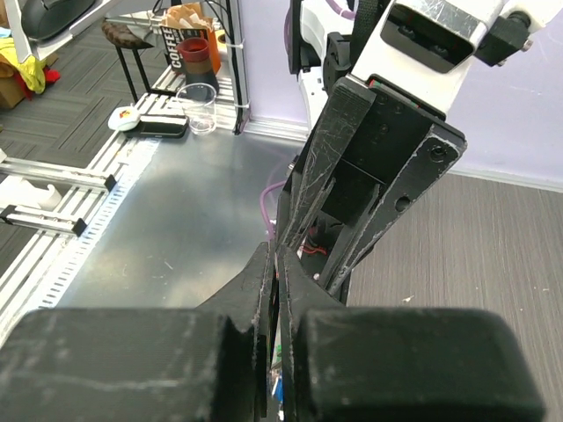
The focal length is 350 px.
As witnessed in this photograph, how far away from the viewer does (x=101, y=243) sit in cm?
64.7

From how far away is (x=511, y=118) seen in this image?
0.695m

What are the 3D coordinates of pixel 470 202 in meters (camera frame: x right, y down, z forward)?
(0.383, -0.016, 0.700)

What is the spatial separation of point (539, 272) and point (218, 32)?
957 mm

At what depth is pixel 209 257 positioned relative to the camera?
629 mm

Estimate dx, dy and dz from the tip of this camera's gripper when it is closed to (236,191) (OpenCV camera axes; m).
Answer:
(-0.094, -0.058, 0.570)

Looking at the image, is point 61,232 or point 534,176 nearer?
point 61,232

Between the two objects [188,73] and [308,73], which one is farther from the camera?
[188,73]

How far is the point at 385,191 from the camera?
7.69 inches

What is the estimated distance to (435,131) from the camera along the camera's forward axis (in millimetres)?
177

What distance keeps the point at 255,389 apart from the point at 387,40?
0.582 feet

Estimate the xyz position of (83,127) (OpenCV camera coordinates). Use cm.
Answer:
(-119.0, -49.8, 203.6)

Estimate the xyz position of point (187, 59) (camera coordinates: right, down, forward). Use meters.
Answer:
(-0.231, -0.368, 0.833)

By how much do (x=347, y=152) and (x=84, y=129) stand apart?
2235 millimetres

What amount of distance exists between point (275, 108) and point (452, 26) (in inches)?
27.38

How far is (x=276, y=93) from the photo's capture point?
78.5 cm

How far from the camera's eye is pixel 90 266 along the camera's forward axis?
0.618m

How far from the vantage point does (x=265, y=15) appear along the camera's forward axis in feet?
2.137

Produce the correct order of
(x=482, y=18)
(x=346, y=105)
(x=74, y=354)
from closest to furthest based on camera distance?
(x=74, y=354) → (x=482, y=18) → (x=346, y=105)

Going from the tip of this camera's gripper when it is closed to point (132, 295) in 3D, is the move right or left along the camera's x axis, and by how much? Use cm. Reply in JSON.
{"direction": "left", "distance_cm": 25.3}

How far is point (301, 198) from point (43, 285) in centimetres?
60.4

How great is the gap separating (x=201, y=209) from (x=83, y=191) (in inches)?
10.47

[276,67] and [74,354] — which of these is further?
[276,67]

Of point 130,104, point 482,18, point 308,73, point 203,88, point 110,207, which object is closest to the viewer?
point 482,18

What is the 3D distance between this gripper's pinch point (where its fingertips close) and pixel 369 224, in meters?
0.069

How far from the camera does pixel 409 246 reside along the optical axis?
0.641 m

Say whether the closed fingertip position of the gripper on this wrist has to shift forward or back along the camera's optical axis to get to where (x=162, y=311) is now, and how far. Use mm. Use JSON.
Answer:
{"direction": "back", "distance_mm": 116}
